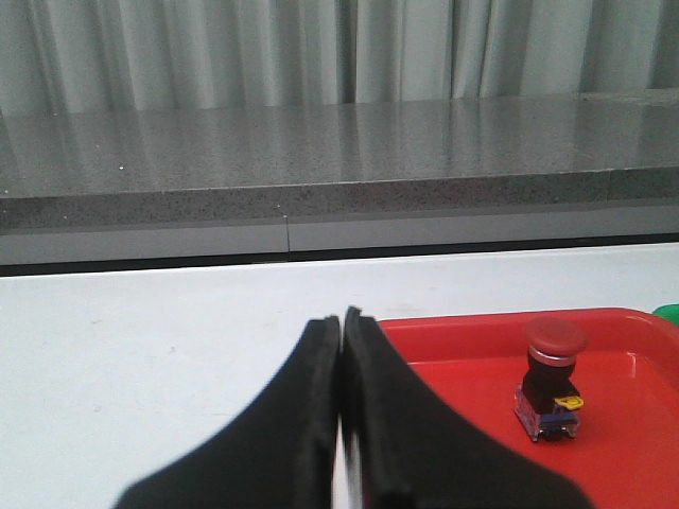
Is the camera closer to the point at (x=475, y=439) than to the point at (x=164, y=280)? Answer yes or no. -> Yes
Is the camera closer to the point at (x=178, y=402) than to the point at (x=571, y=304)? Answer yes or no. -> Yes
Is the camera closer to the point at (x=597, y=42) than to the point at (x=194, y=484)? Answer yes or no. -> No
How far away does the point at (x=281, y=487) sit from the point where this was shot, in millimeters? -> 60
